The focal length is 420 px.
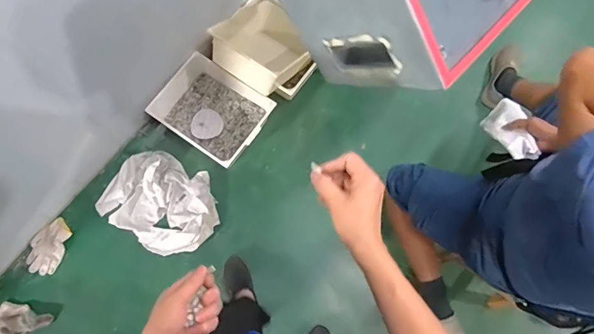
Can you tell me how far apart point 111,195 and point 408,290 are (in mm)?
1232

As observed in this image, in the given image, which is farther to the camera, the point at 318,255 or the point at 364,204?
the point at 318,255

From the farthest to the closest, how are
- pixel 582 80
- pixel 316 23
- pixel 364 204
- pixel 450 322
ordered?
pixel 450 322
pixel 316 23
pixel 582 80
pixel 364 204

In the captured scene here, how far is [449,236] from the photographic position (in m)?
1.033

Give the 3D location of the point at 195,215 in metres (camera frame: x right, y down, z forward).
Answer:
(-0.343, 0.163, 1.373)

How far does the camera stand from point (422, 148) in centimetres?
149.5

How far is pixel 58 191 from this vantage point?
1.314m

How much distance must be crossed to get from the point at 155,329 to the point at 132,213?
103.5 cm

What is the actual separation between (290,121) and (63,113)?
2.370 ft

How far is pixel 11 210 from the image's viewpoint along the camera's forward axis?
3.902 ft

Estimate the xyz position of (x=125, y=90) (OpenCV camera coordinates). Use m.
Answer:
(-0.537, -0.239, 1.280)

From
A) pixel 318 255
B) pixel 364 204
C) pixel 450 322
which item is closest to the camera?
pixel 364 204

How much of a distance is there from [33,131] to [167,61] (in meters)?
0.470

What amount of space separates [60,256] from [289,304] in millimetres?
788

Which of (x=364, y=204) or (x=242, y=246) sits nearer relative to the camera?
(x=364, y=204)

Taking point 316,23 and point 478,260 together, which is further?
point 478,260

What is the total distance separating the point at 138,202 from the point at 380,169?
33.59 inches

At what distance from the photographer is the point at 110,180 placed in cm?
141.5

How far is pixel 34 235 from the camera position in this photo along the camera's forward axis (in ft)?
4.365

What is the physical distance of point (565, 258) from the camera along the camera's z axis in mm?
688

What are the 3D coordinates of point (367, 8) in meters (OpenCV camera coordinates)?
(0.106, -0.242, 0.646)

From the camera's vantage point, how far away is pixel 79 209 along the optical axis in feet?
4.561

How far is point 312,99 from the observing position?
4.962 feet
